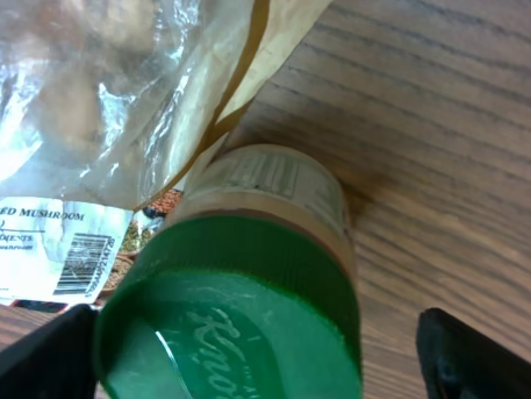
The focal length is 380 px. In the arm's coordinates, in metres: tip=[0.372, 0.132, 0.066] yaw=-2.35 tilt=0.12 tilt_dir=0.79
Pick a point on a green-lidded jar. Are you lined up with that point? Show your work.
Green-lidded jar: pixel (229, 321)
Where the gripper would land: (267, 326)
Gap right in the picture ≈ -0.006 m
Gap up in the picture ≈ 0.016 m
Picture right, in the arm's axes = (cos(yaw), sin(yaw)) = (cos(-2.35), sin(-2.35)) = (-0.703, -0.711)
Picture up, in the arm's axes = (-sin(yaw), cos(yaw)) = (0.711, -0.703)
Move = gap right × picture right + gap up × picture up = -0.006 × (-0.703, -0.711) + 0.016 × (0.711, -0.703) = (0.016, -0.007) m
Target = tip + move = (0.372, 0.132) + (0.016, -0.007) = (0.388, 0.125) m
Distance to move = √(0.016² + (-0.007)²) = 0.017 m
Lined up (within 0.02 m)? 0.017 < 0.02, so yes
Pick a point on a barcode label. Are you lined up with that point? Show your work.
Barcode label: pixel (90, 243)
Where the gripper would land: (267, 326)
Gap right in the picture ≈ -0.065 m
Gap up in the picture ≈ 0.000 m
Picture right, in the arm's axes = (cos(yaw), sin(yaw)) = (cos(-2.35), sin(-2.35)) = (-0.703, -0.711)
Picture up, in the arm's axes = (-sin(yaw), cos(yaw)) = (0.711, -0.703)
Move = gap right × picture right + gap up × picture up = -0.065 × (-0.703, -0.711) + 0.000 × (0.711, -0.703) = (0.046, 0.046) m
Target = tip + move = (0.372, 0.132) + (0.046, 0.046) = (0.418, 0.178) m
Distance to move = √(0.046² + 0.046²) = 0.065 m
Lined up (within 0.02 m)? 0.065 ≥ 0.02, so no
